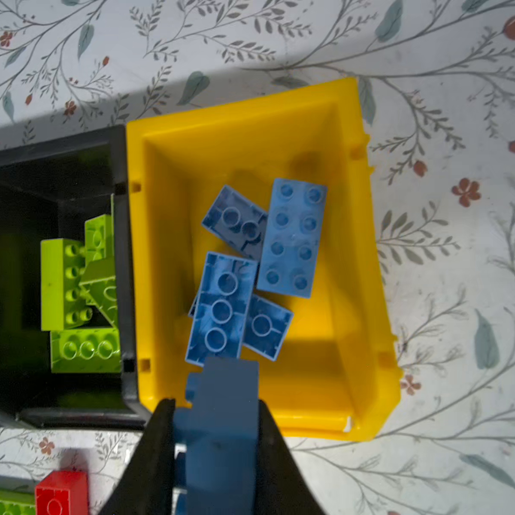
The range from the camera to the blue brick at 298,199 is 17.1 cm.
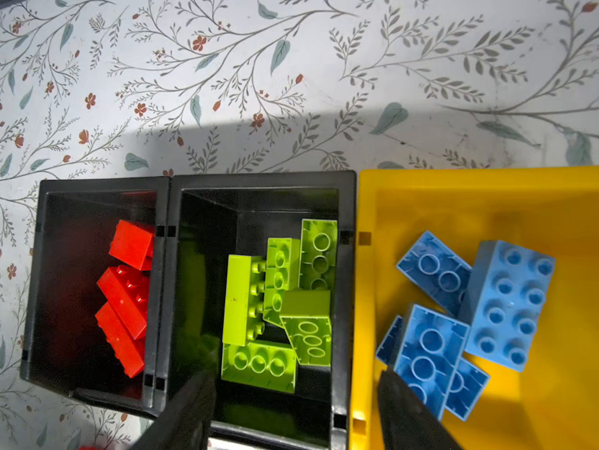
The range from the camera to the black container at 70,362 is 21.8 cm.
